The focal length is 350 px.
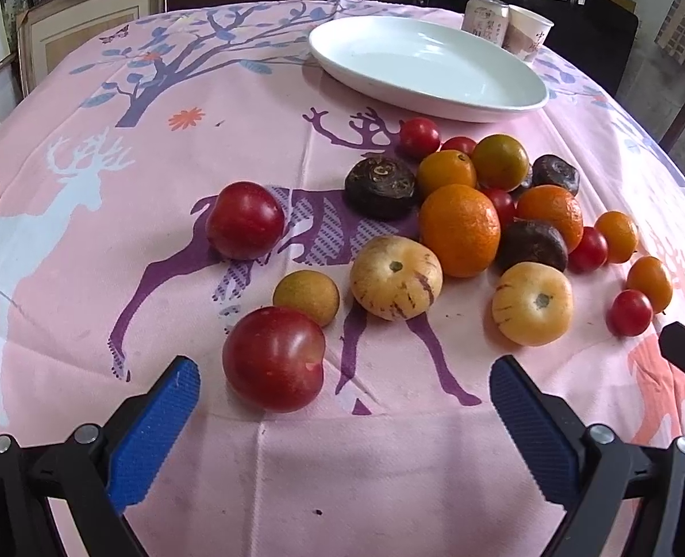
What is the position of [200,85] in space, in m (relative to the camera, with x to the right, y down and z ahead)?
(-0.138, -0.184, 0.285)

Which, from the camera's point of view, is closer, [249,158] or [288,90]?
[249,158]

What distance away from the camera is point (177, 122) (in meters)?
0.25

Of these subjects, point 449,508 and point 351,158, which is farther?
point 351,158

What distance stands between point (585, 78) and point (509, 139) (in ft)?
1.44

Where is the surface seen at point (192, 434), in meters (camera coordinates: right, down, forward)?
(-0.063, 0.066, 0.130)

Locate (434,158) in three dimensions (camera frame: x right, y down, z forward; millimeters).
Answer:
(54, -70, 194)

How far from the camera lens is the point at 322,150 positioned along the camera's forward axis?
23.7cm

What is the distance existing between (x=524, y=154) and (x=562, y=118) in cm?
22.0

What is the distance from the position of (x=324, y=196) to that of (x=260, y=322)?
4.47 inches

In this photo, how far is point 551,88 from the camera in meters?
0.36

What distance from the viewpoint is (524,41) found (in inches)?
14.66

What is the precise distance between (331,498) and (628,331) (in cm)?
18.9

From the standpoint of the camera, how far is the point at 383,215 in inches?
7.86

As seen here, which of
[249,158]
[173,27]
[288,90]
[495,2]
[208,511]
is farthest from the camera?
[173,27]

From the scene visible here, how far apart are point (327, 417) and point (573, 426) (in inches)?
3.88

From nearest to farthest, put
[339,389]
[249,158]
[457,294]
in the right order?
[339,389] < [457,294] < [249,158]

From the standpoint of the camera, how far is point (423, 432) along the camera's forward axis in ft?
0.45

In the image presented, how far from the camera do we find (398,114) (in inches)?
10.89

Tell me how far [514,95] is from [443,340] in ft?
1.00

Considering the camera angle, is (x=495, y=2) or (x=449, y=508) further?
(x=495, y=2)

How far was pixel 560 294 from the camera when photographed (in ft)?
0.48

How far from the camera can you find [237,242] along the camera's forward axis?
0.16 m
